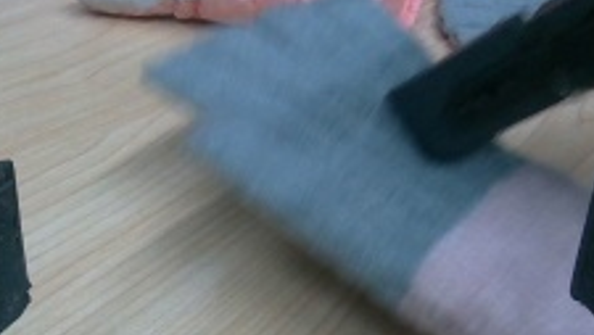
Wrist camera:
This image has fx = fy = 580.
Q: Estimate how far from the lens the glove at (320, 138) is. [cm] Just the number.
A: 17.2
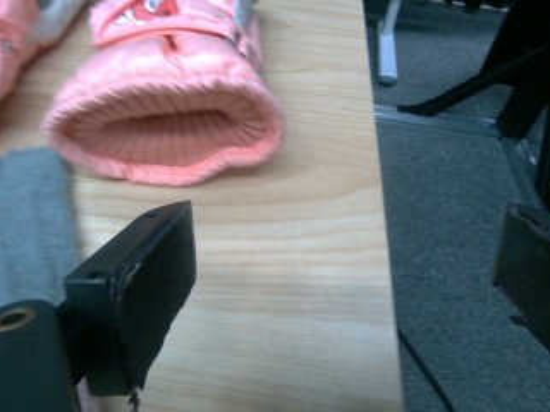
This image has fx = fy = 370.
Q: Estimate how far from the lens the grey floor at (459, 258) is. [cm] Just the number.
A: 88.4
